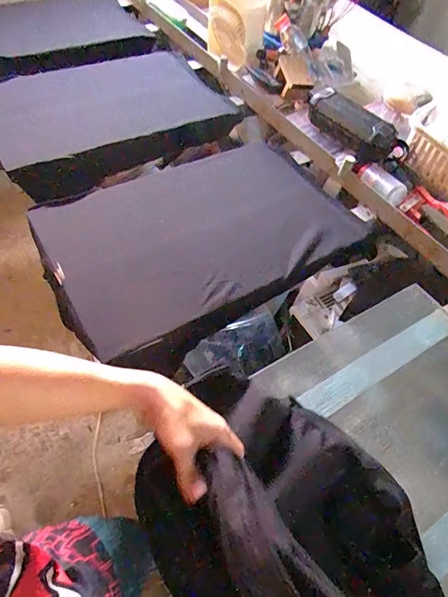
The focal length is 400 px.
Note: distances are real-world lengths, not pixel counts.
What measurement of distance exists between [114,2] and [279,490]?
1841 millimetres

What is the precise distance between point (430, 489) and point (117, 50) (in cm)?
160.9

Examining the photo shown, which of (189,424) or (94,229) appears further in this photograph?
(94,229)

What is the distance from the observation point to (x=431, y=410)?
1.044m

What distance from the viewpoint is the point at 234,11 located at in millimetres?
1094

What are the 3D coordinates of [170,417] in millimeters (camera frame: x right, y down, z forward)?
(-56, 124, 418)

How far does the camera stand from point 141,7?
5.055 feet

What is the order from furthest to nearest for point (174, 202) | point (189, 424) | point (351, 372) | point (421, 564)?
1. point (174, 202)
2. point (351, 372)
3. point (421, 564)
4. point (189, 424)

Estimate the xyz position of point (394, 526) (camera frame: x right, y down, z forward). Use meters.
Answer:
(0.206, 0.276, 0.482)

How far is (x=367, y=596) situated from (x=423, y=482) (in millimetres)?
650

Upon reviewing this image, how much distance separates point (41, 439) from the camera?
54.16 inches

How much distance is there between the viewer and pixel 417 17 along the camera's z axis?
2046 mm

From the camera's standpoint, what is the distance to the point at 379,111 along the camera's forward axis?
3.422 ft

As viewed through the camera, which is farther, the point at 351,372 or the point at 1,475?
the point at 1,475

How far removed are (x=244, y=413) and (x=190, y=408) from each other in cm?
11.8

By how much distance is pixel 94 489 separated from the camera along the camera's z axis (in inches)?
50.66

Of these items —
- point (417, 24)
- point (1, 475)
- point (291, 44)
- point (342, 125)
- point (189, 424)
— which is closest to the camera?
point (189, 424)

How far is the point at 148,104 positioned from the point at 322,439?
110.6 centimetres

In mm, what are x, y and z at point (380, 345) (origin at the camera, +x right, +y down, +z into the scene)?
(278, 83, 710)

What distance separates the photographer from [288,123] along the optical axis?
111.4 cm

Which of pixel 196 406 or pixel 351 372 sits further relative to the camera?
pixel 351 372

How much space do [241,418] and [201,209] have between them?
487 mm

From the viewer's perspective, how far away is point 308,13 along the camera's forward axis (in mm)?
1149
